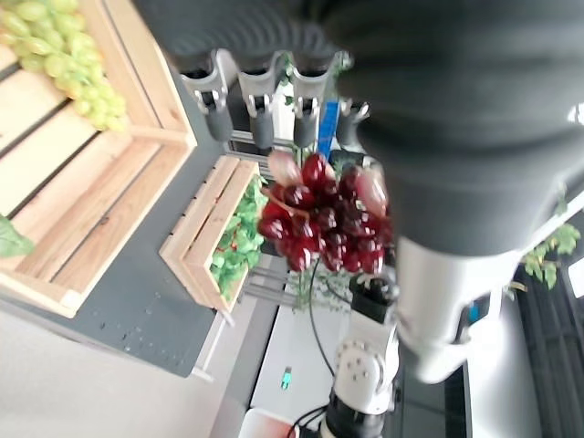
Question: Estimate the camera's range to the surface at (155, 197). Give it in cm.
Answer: Around 45.5 cm.

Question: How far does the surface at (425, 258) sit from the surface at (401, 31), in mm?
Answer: Around 52 mm.

